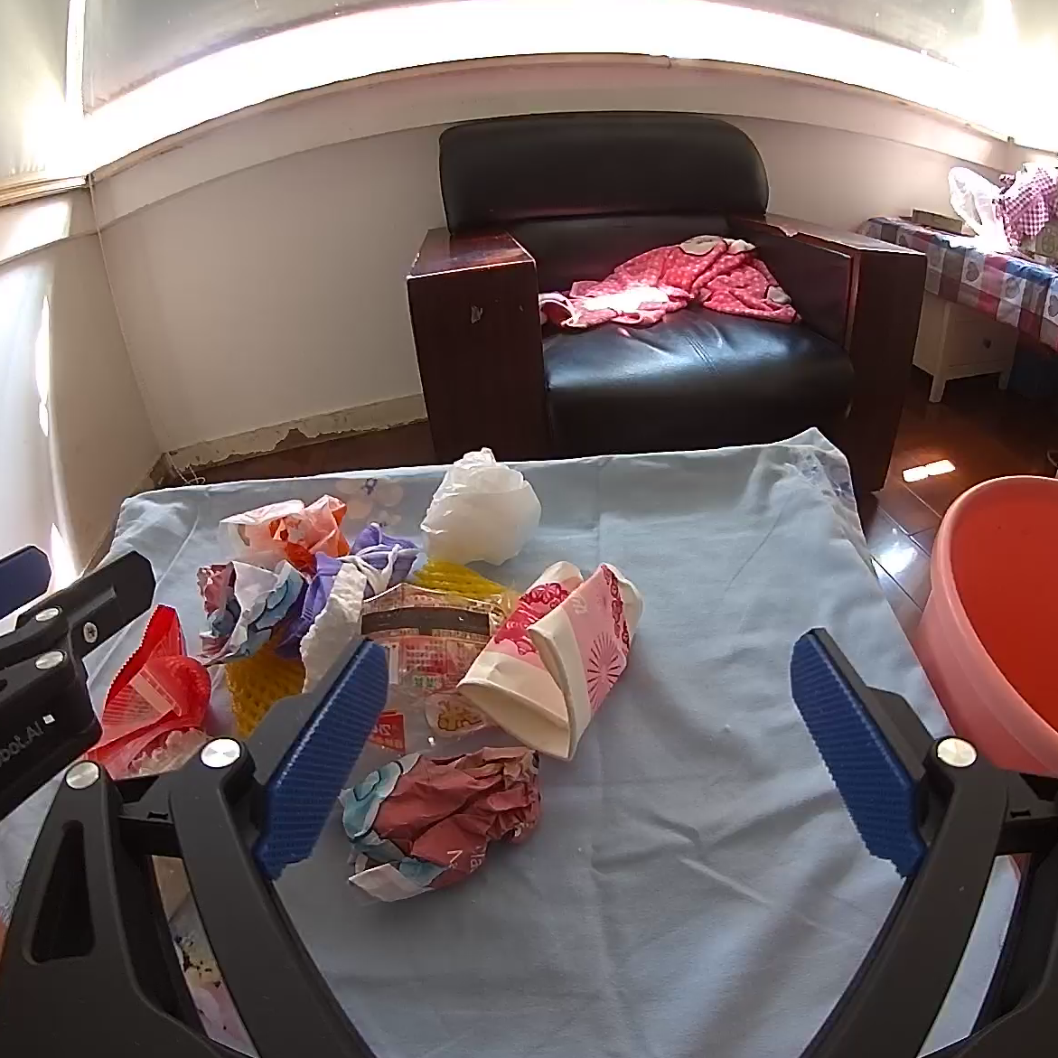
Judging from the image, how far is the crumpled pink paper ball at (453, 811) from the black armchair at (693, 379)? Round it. Just about 79 cm.
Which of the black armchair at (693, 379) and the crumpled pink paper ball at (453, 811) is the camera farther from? I think the black armchair.
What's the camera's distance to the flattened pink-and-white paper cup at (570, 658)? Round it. Estimated at 19 cm.
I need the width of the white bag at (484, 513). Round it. I'd put it at 6 cm.
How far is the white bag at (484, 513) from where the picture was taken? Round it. Maybe 28 cm.
